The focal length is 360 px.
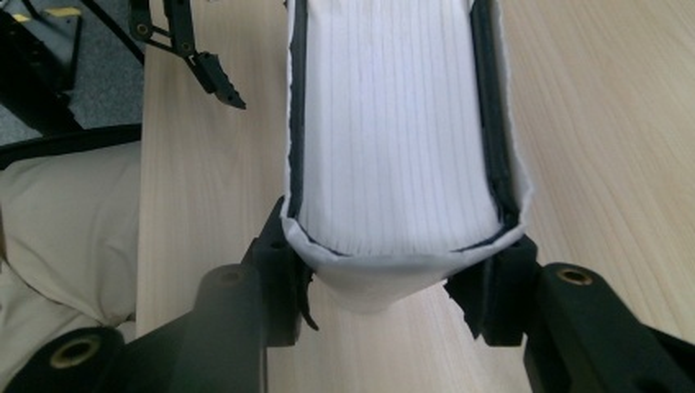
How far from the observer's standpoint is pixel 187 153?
0.977 ft

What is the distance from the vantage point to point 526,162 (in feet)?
0.945

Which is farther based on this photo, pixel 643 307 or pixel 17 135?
pixel 17 135

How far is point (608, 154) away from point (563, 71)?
8.6 cm

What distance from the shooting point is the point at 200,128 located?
0.306 meters

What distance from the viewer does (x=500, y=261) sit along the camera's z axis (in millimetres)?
73

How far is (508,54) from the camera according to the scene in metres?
0.323

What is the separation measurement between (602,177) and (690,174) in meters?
0.069

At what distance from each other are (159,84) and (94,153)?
0.116m

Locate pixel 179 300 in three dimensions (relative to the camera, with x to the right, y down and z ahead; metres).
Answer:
(-0.121, 0.076, 0.257)

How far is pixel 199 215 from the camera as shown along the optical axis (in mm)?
279

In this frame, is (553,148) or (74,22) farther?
(74,22)

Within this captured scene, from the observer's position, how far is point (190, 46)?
21.5cm

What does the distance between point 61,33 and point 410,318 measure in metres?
1.582

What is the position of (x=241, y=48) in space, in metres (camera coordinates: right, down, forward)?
(-0.099, -0.139, 0.333)

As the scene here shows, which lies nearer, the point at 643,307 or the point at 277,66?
the point at 643,307

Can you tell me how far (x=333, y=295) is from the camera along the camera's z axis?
0.838 feet
